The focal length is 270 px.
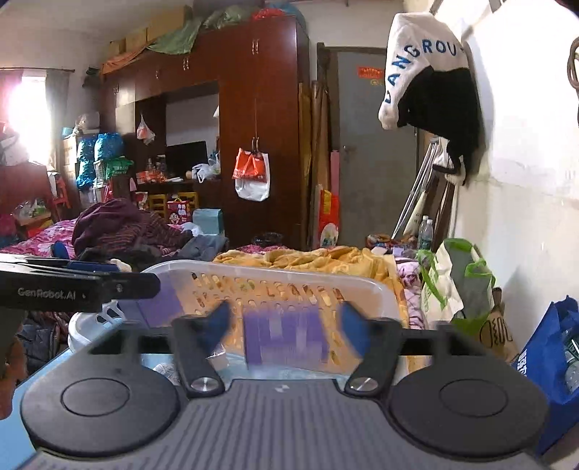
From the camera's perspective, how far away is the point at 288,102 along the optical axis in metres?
2.132

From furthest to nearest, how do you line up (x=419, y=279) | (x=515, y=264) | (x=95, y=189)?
(x=95, y=189), (x=419, y=279), (x=515, y=264)

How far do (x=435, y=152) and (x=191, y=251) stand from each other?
1496mm

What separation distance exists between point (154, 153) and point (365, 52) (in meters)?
2.668

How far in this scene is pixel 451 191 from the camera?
1254 mm

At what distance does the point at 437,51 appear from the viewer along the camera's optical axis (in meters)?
0.852

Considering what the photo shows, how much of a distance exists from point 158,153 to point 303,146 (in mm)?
1899

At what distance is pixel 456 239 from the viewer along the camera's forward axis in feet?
2.495

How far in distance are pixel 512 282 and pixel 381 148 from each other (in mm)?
1986

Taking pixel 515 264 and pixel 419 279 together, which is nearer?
pixel 515 264

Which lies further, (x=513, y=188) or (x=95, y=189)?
(x=95, y=189)

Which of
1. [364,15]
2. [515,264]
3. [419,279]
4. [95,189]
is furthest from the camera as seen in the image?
[95,189]

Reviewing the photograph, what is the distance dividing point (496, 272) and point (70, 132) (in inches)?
169.57

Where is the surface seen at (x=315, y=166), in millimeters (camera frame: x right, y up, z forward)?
(273, 712, 2525)

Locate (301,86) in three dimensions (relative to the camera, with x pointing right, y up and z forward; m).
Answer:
(0.134, 1.383, 2.132)

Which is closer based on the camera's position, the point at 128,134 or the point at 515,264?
the point at 515,264

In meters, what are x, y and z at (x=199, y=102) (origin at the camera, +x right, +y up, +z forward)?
(-1.023, 1.635, 2.776)

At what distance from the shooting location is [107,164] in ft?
8.136

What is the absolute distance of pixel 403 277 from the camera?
0.960 meters

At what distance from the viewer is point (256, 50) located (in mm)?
2013

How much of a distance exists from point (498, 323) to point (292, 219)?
6.435 feet

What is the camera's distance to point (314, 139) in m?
2.468

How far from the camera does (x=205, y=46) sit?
2094 millimetres
